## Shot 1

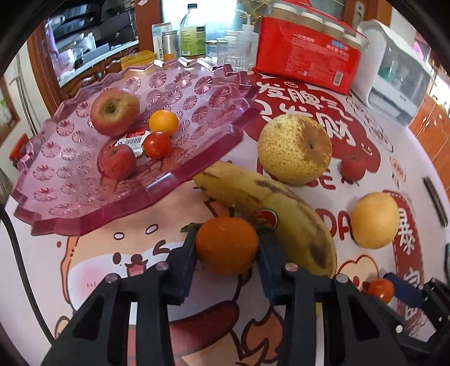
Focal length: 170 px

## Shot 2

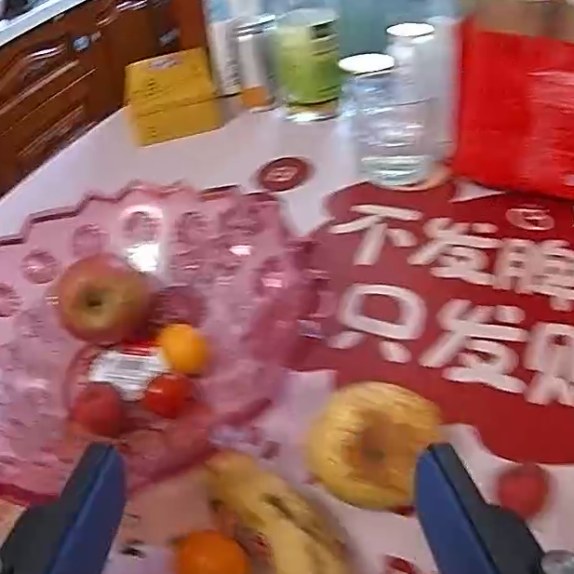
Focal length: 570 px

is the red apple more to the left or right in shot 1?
left
